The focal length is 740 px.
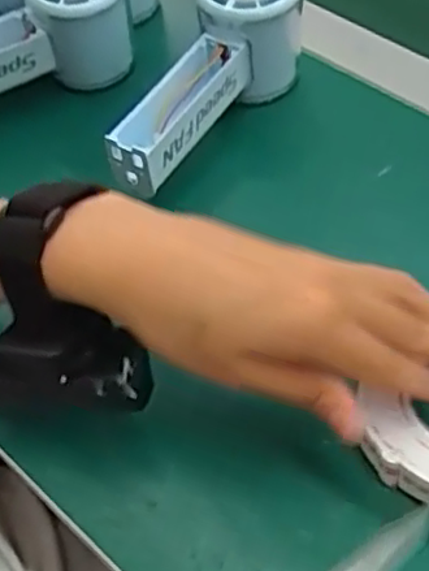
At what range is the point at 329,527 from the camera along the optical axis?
0.295 meters

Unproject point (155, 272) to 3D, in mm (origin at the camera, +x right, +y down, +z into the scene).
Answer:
(-21, -4, 272)

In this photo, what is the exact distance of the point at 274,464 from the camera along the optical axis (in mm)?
314

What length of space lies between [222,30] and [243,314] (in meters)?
0.220

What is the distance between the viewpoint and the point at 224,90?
0.421 metres

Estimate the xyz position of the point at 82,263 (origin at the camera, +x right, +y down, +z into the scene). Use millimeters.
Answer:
(-49, -7, 280)

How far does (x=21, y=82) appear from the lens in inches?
18.16

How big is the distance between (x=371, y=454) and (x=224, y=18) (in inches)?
9.73

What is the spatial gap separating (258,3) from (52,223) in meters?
0.204

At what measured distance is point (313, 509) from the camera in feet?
0.986

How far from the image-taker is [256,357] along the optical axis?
26.2cm

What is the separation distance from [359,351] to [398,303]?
1.00 inches

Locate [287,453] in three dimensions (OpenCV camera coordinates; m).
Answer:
(0.032, 0.074, 0.317)

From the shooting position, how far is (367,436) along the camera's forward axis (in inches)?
11.62

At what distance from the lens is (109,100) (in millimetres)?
478

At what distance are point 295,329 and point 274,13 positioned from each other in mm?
226

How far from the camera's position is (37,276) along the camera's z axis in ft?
0.932

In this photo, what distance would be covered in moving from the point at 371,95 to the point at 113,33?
156 millimetres
